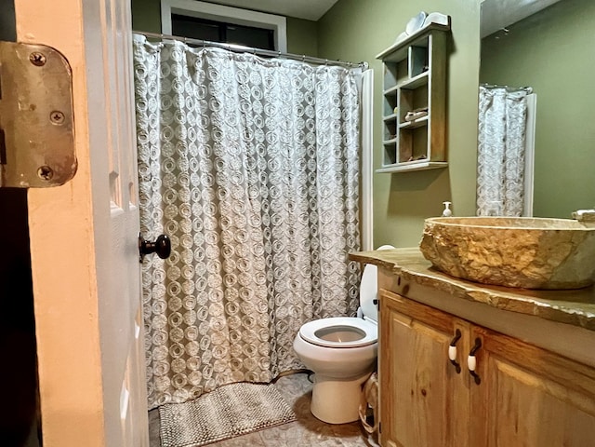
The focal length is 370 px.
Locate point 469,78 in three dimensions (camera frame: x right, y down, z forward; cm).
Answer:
(74, -63, 159)

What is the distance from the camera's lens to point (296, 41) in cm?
279

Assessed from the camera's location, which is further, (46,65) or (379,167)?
(379,167)

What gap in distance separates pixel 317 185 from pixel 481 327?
4.78 ft

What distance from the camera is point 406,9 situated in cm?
193

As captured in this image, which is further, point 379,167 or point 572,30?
point 379,167

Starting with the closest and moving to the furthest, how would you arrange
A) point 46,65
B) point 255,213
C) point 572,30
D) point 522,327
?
point 46,65, point 522,327, point 572,30, point 255,213

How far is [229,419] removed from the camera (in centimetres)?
187

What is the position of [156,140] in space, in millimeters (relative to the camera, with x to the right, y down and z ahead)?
(-720, -426, 1877)

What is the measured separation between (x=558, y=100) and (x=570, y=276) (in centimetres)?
71

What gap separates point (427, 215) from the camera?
6.14ft

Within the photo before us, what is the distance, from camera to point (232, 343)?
7.10ft

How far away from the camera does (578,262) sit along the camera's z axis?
0.86 meters

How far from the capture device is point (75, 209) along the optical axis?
0.88 ft

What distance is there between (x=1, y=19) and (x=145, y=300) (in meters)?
1.80

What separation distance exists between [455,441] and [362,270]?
4.51 ft

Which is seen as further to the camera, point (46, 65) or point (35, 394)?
point (35, 394)

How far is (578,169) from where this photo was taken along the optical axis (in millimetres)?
1216

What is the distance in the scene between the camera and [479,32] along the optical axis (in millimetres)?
1525

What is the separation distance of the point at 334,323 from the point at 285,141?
3.60 feet

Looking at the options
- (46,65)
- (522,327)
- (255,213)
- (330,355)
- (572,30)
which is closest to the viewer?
(46,65)

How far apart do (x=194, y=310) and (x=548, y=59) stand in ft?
6.37

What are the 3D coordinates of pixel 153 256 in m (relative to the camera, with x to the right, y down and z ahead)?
(-0.74, 0.17, 1.89)
